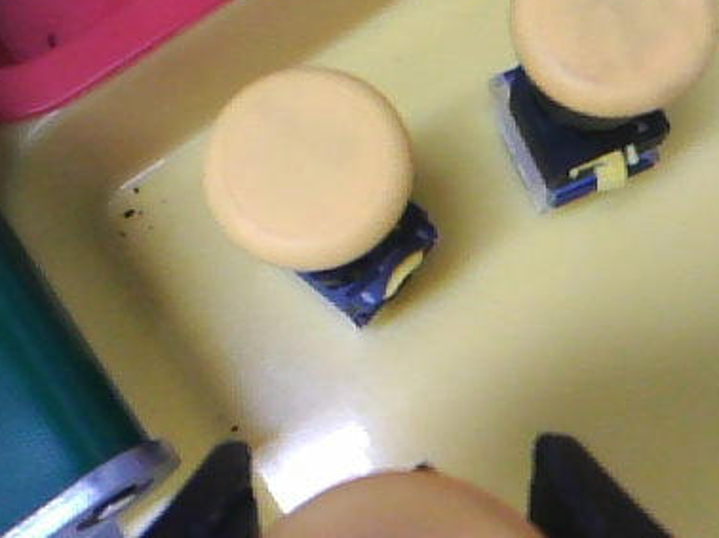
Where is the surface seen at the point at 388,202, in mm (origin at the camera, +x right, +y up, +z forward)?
(5, 12, 168)

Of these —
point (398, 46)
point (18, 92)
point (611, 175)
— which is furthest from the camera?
point (398, 46)

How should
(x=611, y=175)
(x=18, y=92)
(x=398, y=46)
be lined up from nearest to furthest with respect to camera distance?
(x=611, y=175), (x=18, y=92), (x=398, y=46)

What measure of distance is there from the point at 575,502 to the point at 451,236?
155 millimetres

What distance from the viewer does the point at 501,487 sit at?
9.18 inches

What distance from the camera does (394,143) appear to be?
0.170m

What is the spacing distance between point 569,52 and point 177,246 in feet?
0.404

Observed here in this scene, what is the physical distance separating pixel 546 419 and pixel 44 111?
144mm

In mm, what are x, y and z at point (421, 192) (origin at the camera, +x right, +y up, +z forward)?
(17, 20, 250)

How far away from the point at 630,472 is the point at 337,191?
114 mm

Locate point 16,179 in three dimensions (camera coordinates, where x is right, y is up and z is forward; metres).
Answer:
(-0.081, 0.021, 0.226)

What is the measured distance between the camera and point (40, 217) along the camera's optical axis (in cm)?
22.8

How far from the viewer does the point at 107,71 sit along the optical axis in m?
0.230

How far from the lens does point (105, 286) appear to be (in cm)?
23.4

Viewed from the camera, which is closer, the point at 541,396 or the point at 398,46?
the point at 541,396

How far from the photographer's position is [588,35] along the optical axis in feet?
0.562

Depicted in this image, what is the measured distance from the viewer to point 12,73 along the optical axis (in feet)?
0.751

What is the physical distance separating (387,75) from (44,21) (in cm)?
9.9

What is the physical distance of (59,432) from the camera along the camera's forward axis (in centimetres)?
17.5

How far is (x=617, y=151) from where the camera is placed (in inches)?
8.13

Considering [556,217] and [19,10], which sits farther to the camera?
[19,10]

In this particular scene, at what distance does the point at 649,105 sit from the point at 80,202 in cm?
14.6
